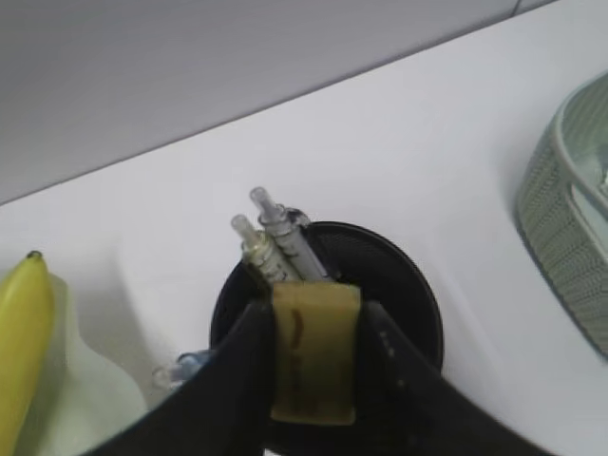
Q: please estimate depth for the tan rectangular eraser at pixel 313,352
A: Approximately 10.8 centimetres.
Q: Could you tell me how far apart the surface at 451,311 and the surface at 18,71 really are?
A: Approximately 25.6 centimetres.
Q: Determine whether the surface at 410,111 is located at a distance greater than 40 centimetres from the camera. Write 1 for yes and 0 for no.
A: 0
